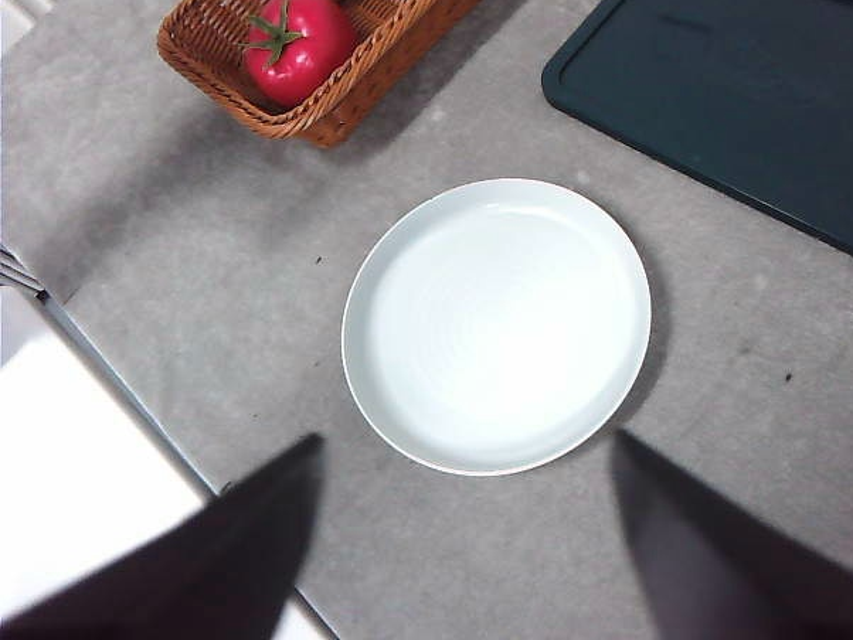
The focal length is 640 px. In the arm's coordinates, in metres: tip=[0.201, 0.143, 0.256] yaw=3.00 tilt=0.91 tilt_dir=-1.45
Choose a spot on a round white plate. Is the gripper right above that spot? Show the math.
Round white plate: at (499, 313)
Spot straight below the gripper: (608, 570)
Gap right in the picture ≈ -0.049 m
Gap up in the picture ≈ 0.143 m
Picture right, in the arm's axes = (cos(yaw), sin(yaw)) = (cos(3.00), sin(3.00)) = (-0.990, 0.141)
Picture up, in the arm's axes = (-sin(yaw), cos(yaw)) = (-0.141, -0.990)
Move = gap right × picture right + gap up × picture up = -0.049 × (-0.990, 0.141) + 0.143 × (-0.141, -0.990) = (0.028, -0.148) m
Target = tip + move = (0.201, 0.143) + (0.028, -0.148) = (0.229, -0.005) m
Distance to move = √(0.028² + (-0.148)²) = 0.151 m
Lined up (within 0.02 m)? 0.151 ≥ 0.02, so no
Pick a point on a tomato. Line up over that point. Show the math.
Tomato: at (301, 37)
Spot straight below the gripper: (608, 570)
Gap right in the picture ≈ -0.170 m
Gap up in the picture ≈ 0.342 m
Picture right, in the arm's axes = (cos(yaw), sin(yaw)) = (cos(3.00), sin(3.00)) = (-0.990, 0.141)
Picture up, in the arm's axes = (-sin(yaw), cos(yaw)) = (-0.141, -0.990)
Move = gap right × picture right + gap up × picture up = -0.170 × (-0.990, 0.141) + 0.342 × (-0.141, -0.990) = (0.120, -0.363) m
Target = tip + move = (0.201, 0.143) + (0.120, -0.363) = (0.321, -0.220) m
Distance to move = √(0.120² + (-0.363)²) = 0.382 m
Lined up before moving (within 0.02 m)? 0.382 ≥ 0.02, so no
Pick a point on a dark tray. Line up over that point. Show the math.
Dark tray: at (754, 74)
Spot straight below the gripper: (608, 570)
Gap right in the picture ≈ 0.119 m
Gap up in the picture ≈ 0.282 m
Picture right, in the arm's axes = (cos(yaw), sin(yaw)) = (cos(3.00), sin(3.00)) = (-0.990, 0.141)
Picture up, in the arm's axes = (-sin(yaw), cos(yaw)) = (-0.141, -0.990)
Move = gap right × picture right + gap up × picture up = 0.119 × (-0.990, 0.141) + 0.282 × (-0.141, -0.990) = (-0.158, -0.262) m
Target = tip + move = (0.201, 0.143) + (-0.158, -0.262) = (0.043, -0.119) m
Distance to move = √((-0.158)² + (-0.262)²) = 0.306 m
Lined up before moving (within 0.02 m)? 0.306 ≥ 0.02, so no
